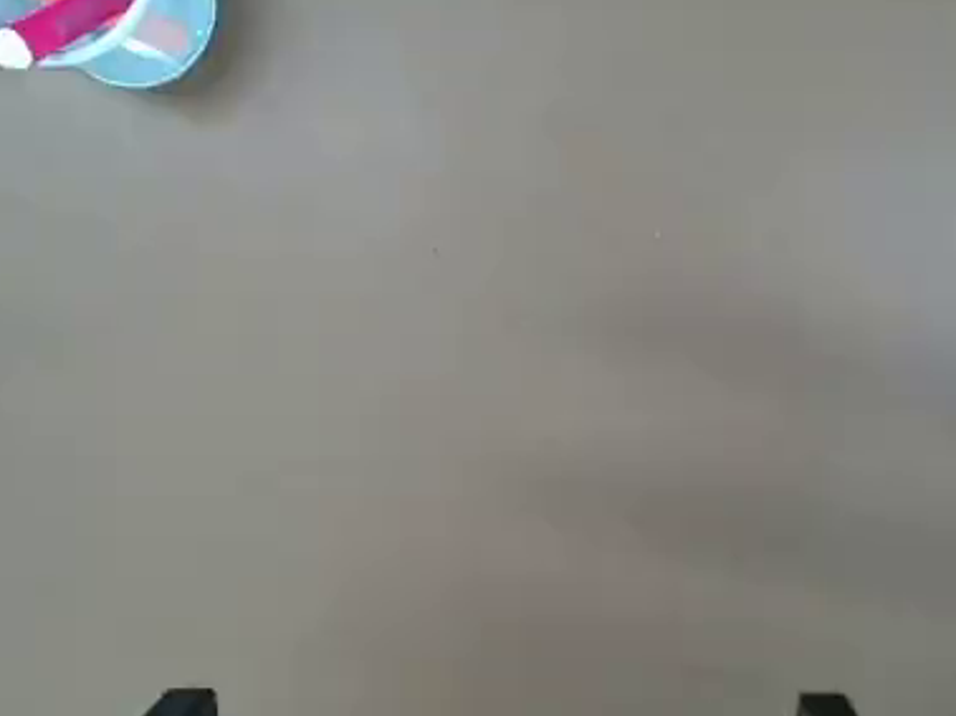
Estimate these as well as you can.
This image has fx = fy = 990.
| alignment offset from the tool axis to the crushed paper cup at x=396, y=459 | Not in this picture |
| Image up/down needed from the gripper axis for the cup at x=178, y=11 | Up |
